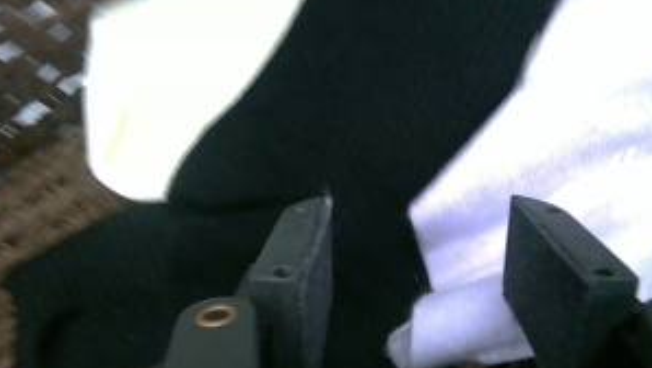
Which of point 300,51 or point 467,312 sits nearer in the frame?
point 467,312

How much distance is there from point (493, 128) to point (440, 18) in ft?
0.117

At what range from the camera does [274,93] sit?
0.143m

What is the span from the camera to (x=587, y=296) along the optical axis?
2.51 inches

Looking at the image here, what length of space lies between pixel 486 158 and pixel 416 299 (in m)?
0.044

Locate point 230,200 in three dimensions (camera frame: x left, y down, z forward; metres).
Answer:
(0.026, 0.005, 0.136)

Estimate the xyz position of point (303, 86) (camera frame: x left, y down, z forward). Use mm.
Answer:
(6, -29, 143)

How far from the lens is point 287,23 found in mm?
152

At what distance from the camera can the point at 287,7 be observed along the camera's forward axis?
154 mm

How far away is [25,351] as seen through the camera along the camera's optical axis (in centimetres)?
13.6

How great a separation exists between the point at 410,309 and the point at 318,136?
56 mm

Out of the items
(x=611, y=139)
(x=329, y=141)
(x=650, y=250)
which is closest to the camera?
(x=650, y=250)

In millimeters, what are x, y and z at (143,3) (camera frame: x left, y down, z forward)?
(57, -56, 156)

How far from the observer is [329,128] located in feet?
0.462

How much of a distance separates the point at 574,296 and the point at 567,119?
0.070 metres

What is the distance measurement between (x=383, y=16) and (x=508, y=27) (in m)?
0.036

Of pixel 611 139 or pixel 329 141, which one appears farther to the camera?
pixel 329 141

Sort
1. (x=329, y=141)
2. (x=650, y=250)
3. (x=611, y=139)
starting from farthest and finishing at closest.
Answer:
(x=329, y=141), (x=611, y=139), (x=650, y=250)

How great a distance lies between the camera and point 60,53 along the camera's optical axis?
0.158 metres

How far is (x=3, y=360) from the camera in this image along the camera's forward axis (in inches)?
6.06

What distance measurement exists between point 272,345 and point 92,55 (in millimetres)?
120

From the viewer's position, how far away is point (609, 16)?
12.8 cm
